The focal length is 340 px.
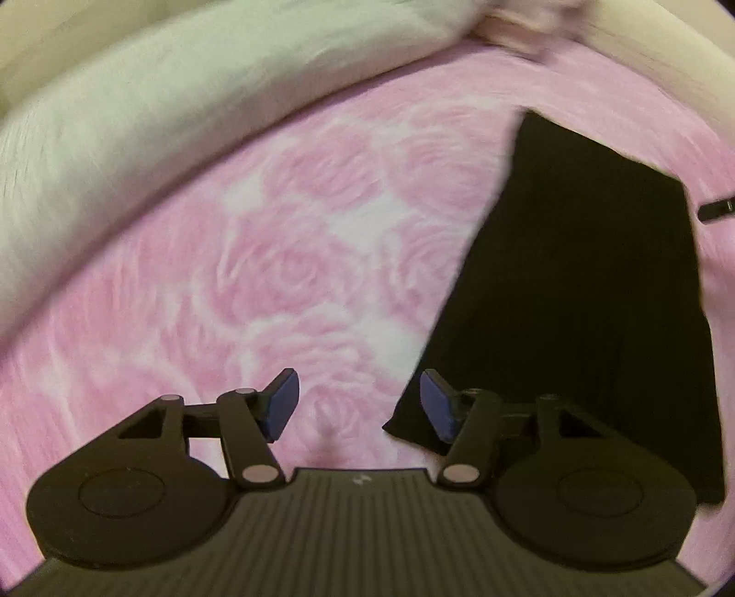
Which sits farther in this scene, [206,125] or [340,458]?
[206,125]

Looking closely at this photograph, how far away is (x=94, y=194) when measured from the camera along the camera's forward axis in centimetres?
23.3

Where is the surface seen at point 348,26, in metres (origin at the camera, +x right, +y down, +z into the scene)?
(-0.023, -0.356, 0.335)

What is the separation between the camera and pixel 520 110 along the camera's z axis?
368 mm

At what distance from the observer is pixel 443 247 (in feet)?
0.904

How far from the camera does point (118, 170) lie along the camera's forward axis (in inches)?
9.49

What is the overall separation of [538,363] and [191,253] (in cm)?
30.4

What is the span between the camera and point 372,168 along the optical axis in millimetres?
322

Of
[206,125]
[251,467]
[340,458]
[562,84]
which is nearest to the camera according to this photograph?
[251,467]

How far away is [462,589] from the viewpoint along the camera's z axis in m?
0.035

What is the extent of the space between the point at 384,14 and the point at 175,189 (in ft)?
1.215

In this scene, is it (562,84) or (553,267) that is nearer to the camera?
(553,267)

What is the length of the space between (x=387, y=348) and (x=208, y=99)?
29.4 centimetres

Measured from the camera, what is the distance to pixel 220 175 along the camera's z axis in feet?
1.068

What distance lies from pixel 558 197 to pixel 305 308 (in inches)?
10.29

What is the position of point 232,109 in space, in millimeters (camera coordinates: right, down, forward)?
(-140, -202, 296)

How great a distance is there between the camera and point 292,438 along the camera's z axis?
0.213 meters

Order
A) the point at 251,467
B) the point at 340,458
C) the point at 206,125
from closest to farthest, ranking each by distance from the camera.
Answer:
1. the point at 251,467
2. the point at 340,458
3. the point at 206,125

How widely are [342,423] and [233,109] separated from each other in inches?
12.50

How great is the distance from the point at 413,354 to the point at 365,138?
0.243 metres

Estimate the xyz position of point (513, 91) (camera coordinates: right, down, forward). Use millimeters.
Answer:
(210, -304, 391)

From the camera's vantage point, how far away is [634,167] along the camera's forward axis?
1.026 feet

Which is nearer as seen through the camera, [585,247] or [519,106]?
[585,247]
